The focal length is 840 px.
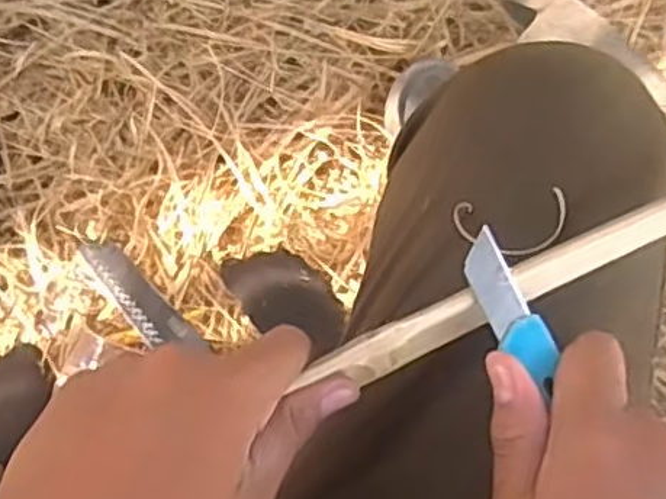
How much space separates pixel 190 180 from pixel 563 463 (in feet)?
1.964

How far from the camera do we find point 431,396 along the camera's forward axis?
36.5cm

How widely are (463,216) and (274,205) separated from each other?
49.4cm

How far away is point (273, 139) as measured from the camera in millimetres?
865

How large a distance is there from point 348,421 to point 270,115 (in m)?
0.546

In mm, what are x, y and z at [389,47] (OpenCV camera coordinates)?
(61, -222, 912)

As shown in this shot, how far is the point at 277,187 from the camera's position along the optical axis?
0.855 meters

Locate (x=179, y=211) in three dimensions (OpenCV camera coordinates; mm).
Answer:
(-155, -39, 834)

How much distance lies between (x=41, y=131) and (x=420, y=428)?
0.682m

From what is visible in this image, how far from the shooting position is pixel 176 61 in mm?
919

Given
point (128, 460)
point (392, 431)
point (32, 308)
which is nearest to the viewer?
point (128, 460)

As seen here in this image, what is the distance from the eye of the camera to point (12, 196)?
0.873m

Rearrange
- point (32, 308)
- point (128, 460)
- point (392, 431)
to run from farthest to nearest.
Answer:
point (32, 308) → point (392, 431) → point (128, 460)

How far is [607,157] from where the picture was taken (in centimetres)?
36.5

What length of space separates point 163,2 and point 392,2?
258 mm

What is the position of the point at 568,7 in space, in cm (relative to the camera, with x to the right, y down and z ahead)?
(22.9, -23.7, 82.2)

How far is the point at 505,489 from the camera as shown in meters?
0.322

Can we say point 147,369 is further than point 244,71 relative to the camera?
No

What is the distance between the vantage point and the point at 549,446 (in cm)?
32.0

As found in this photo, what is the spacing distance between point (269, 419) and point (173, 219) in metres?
0.543

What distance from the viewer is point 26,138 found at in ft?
2.964

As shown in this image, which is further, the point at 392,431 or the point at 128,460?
the point at 392,431
